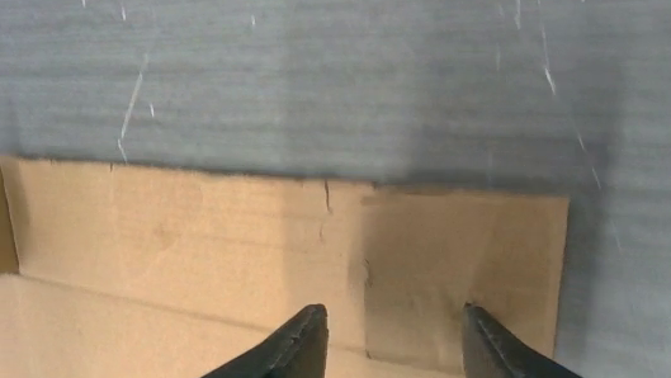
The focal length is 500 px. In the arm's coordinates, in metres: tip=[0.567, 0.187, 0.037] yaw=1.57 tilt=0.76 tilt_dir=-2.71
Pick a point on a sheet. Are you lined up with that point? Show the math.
Sheet: at (191, 235)
Where the gripper would land if lowered straight down: (410, 298)
Offset right in the picture ≈ -0.092 m
Offset up in the picture ≈ 0.016 m
Picture right, in the arm's axes = (cos(yaw), sin(yaw)) = (cos(1.57), sin(1.57)) = (0.001, 1.000)
Picture up, in the arm's axes = (-sin(yaw), cos(yaw)) = (-1.000, 0.001)
Move = offset right · picture right + offset up · picture up = -0.092 · (0.001, 1.000) + 0.016 · (-1.000, 0.001) = (-0.016, -0.092) m
Goal = tip + move = (0.567, 0.187) + (-0.016, -0.092) = (0.551, 0.095) m
Distance to move = √((-0.016)² + (-0.092)²) = 0.093 m
Lined up (within 0.02 m)? 0.093 ≥ 0.02, so no
